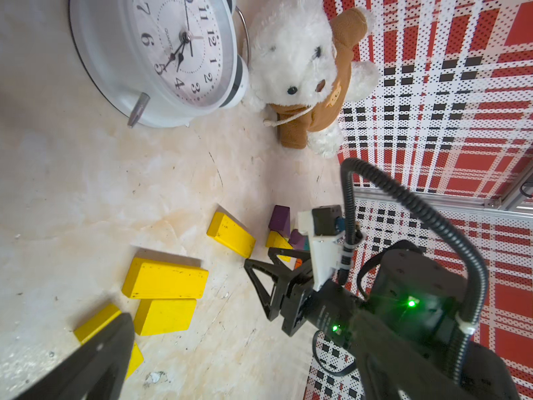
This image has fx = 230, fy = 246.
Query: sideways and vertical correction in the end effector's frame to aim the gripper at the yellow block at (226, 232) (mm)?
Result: left 19 mm, then down 73 mm
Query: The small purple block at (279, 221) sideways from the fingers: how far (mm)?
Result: right 65 mm
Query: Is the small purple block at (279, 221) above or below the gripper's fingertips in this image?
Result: above
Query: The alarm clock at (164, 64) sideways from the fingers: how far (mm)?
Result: left 53 mm
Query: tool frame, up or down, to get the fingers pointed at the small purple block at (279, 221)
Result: down
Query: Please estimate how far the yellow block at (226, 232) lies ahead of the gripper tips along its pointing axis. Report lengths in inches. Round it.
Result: 7 in
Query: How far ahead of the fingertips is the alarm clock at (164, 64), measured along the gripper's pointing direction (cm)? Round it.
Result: 11 cm
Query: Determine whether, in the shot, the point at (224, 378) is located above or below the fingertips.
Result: below
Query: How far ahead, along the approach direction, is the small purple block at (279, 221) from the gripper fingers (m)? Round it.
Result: 0.27 m
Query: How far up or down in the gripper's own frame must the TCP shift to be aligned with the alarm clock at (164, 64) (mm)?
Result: up 95 mm
